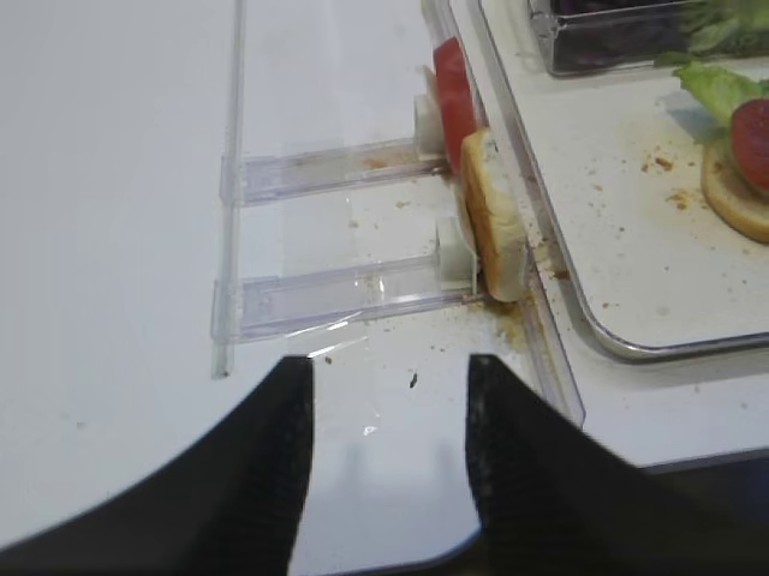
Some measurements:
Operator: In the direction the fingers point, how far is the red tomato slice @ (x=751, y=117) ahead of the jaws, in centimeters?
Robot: 23.1 cm
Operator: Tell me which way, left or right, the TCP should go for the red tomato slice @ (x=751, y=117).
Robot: Right
